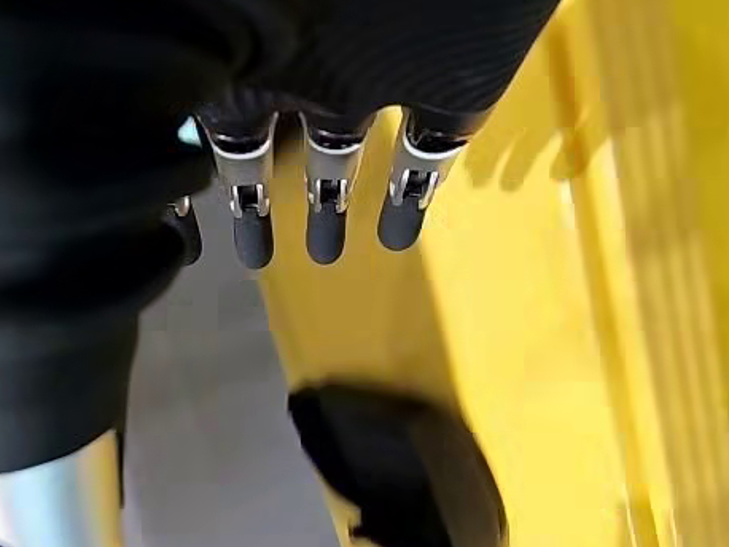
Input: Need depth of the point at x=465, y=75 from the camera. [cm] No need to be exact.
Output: 9 cm
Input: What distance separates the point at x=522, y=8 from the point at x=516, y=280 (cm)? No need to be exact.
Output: 11 cm
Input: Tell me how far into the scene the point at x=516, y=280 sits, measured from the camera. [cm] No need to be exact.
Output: 18 cm
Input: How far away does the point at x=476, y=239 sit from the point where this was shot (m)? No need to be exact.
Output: 0.19 m
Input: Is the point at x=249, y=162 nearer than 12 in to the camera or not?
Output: yes
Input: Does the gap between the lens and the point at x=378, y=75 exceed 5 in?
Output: no
